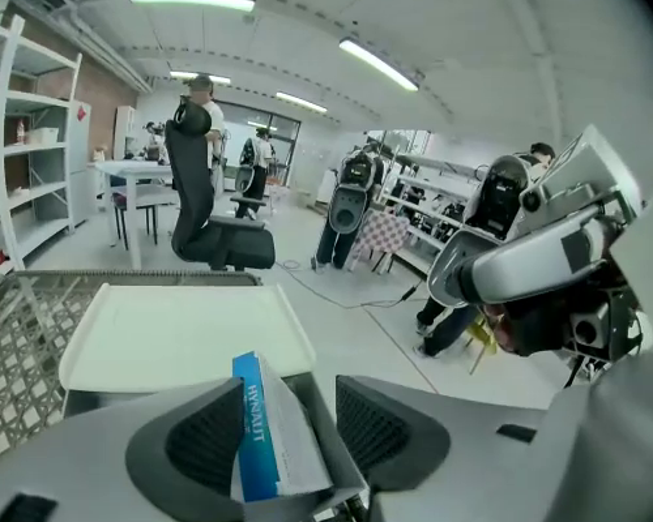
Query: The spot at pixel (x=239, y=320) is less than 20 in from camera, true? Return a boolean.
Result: true
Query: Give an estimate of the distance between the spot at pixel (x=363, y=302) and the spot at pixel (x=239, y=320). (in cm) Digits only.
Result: 176.1
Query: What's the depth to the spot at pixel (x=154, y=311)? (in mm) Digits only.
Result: 157
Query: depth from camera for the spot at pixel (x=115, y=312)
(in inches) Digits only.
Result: 5.1
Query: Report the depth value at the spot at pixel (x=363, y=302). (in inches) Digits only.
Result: 73.6
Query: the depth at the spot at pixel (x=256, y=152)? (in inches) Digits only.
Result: 98.0
